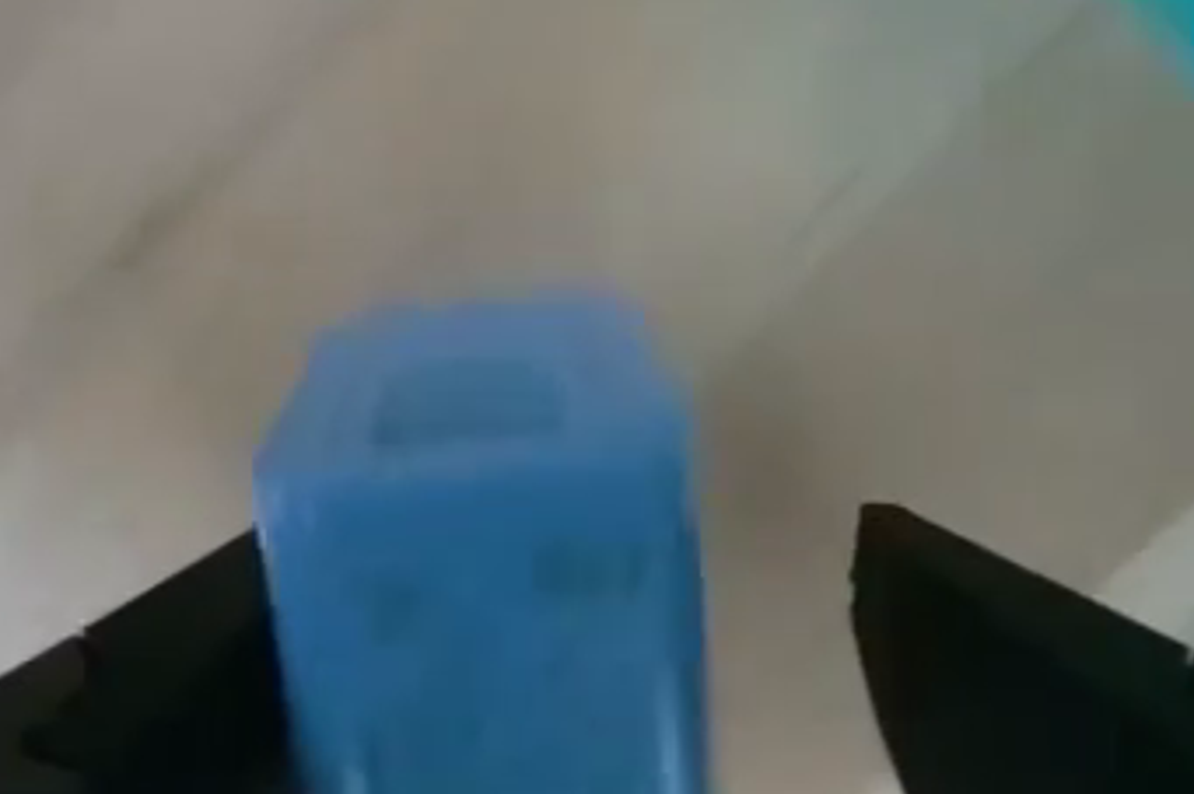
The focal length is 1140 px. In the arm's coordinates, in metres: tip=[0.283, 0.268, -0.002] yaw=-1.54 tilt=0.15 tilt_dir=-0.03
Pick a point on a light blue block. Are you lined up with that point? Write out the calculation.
Light blue block: at (470, 459)
Going straight down, the gripper lands at: (592, 548)
Gap right in the image ≈ -0.010 m
Gap up in the image ≈ 0.020 m
Image right, in the arm's axes = (cos(yaw), sin(yaw)) = (cos(-1.54), sin(-1.54)) = (0.031, -1.000)
Image up, in the arm's axes = (-sin(yaw), cos(yaw)) = (1.000, 0.031)
Move = gap right × image right + gap up × image up = -0.010 × (0.031, -1.000) + 0.020 × (1.000, 0.031) = (0.020, 0.011) m
Goal = tip + move = (0.283, 0.268) + (0.020, 0.011) = (0.303, 0.279) m
Length of the move = √(0.020² + 0.011²) = 0.023 m
Lined up (within 0.02 m)? 0.023 ≥ 0.02, so no
